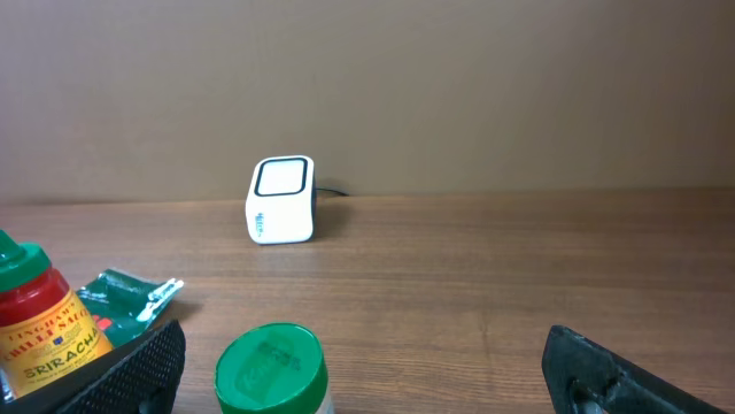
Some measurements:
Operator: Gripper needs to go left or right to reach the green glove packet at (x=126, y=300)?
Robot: left
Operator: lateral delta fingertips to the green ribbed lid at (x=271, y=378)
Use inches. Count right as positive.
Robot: -2.1
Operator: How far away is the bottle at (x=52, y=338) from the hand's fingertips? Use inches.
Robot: 9.3
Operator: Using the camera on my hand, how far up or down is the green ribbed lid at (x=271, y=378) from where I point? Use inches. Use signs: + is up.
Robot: -4.2
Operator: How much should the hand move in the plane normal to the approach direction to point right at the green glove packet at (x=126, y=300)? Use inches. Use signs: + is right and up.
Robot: [-10.0, -7.2]
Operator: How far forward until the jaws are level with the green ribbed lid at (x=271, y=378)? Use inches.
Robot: 3.1
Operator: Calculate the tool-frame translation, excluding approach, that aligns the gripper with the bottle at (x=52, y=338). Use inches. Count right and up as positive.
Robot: [-7.6, -3.8]
